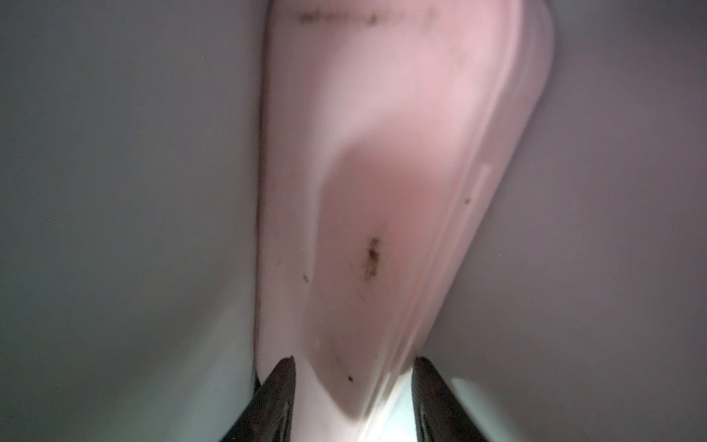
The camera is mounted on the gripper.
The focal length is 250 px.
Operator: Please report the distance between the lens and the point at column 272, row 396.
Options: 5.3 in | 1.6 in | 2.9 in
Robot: 2.9 in
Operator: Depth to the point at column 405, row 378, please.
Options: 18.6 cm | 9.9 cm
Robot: 9.9 cm
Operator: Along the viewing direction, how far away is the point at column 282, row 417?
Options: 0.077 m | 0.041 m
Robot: 0.077 m
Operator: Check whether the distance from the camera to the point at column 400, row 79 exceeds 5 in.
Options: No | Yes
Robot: No
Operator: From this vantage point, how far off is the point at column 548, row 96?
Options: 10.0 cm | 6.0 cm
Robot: 6.0 cm
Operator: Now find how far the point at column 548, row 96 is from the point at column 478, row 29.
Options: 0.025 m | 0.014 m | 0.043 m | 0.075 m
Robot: 0.025 m
